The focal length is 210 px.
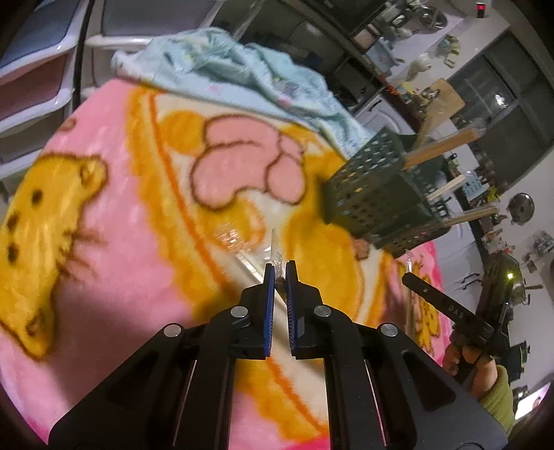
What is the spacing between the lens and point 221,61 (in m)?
0.233

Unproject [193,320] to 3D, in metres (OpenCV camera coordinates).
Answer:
(-0.054, 0.065, 0.121)

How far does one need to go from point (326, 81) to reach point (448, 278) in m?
1.487

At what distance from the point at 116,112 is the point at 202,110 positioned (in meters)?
0.104

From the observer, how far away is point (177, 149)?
6.97 inches

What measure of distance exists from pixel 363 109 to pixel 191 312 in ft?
5.172

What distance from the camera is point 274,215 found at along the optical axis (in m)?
0.207

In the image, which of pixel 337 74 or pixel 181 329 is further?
pixel 337 74

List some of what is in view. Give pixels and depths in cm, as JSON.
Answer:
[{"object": "dark green utensil caddy", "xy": [377, 194], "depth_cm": 20.8}, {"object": "crumpled light-blue cloth", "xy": [248, 75], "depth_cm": 27.8}, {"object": "plush fleece blanket", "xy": [115, 214], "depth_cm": 12.0}]

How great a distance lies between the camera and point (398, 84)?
4.443 feet

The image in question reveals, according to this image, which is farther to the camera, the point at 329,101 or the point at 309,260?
the point at 329,101

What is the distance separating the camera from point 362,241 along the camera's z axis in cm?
27.7

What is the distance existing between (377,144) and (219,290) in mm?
217

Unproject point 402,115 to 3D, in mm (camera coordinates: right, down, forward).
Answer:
(842, -706, 1128)

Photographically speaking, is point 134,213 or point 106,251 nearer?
point 106,251

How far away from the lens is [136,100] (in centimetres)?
17.1

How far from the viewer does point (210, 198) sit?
17.4 centimetres

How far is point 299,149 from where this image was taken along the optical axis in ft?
0.976
